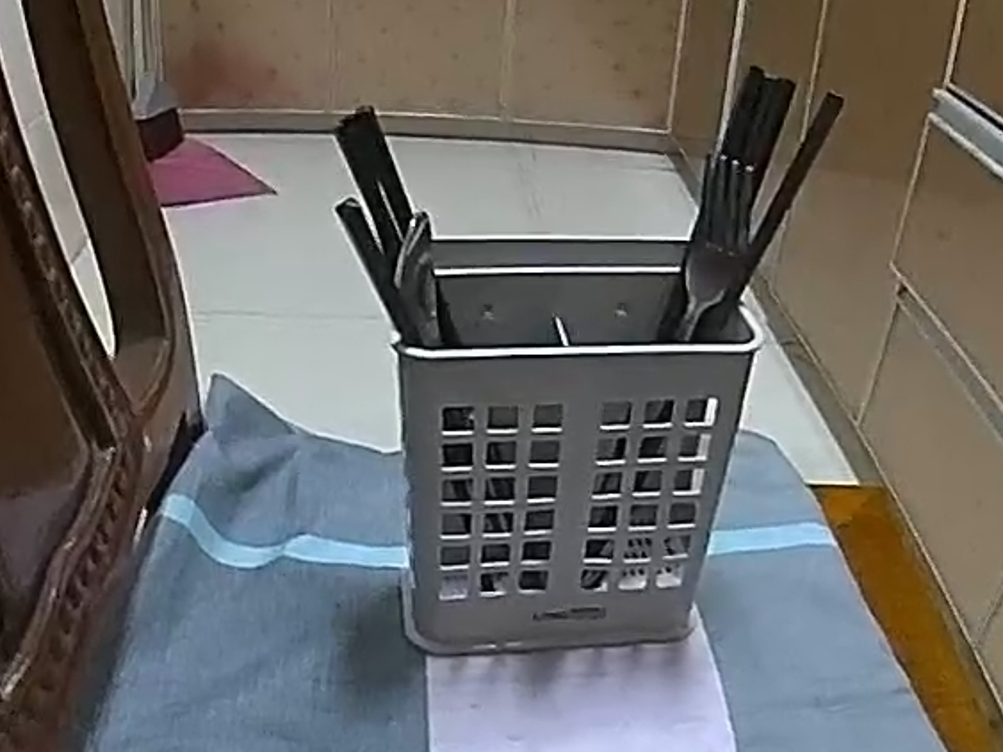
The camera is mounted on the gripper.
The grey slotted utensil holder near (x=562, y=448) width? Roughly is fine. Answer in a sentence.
The physical width of the grey slotted utensil holder near (x=562, y=448) comes out to 13 cm.

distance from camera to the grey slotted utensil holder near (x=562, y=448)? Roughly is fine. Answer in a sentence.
The estimated depth of the grey slotted utensil holder near (x=562, y=448) from the camera is 43 cm.

